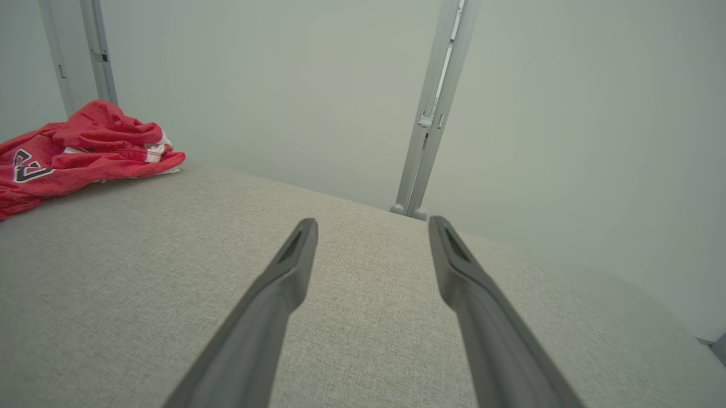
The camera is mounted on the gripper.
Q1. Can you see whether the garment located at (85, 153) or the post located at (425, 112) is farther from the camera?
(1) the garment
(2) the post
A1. 2

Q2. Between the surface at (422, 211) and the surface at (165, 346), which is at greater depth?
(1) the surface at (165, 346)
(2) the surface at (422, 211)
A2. 2

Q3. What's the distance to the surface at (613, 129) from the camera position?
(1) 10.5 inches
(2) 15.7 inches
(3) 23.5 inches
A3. 3

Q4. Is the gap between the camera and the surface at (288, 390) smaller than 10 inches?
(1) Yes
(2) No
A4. 1

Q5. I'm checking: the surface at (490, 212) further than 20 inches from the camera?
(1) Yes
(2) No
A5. 1

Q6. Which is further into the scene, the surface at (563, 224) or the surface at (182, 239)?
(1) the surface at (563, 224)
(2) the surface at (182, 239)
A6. 1

